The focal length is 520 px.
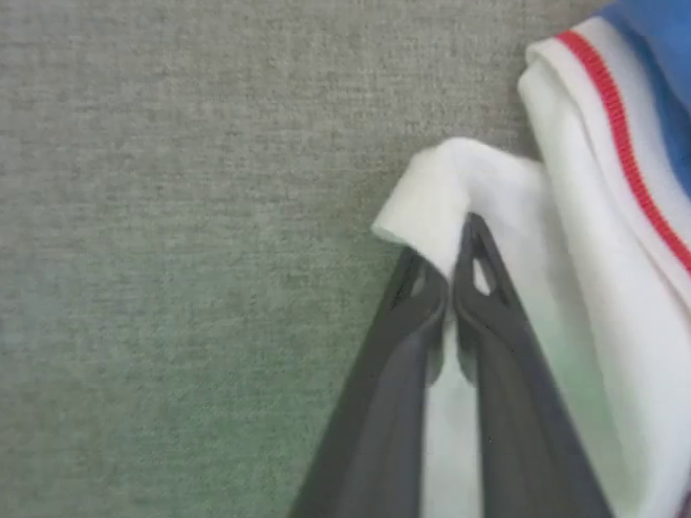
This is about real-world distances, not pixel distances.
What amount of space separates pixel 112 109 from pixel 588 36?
95 mm

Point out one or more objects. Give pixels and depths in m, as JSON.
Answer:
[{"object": "white sleeve", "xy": [559, 179], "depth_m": 0.093}]

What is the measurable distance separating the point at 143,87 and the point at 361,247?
5.3 cm

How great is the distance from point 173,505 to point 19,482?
0.030m

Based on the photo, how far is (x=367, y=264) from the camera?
0.359 ft

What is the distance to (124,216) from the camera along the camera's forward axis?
0.352ft

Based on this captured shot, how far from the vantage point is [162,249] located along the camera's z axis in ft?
0.355

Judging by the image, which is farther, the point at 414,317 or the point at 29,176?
the point at 29,176

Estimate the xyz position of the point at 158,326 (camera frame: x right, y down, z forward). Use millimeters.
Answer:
(-36, 13, 111)

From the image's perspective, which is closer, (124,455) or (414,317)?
(414,317)

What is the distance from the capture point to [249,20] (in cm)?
10.2

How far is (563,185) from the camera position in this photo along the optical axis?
9.2cm

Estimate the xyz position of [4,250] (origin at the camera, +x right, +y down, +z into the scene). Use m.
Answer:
(-0.064, -0.002, 0.108)

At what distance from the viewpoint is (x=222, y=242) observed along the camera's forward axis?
0.108m

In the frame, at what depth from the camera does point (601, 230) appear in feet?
0.293

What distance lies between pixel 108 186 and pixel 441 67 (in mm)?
71

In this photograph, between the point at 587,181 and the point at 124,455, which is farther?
the point at 124,455

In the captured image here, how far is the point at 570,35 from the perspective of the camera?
92 millimetres
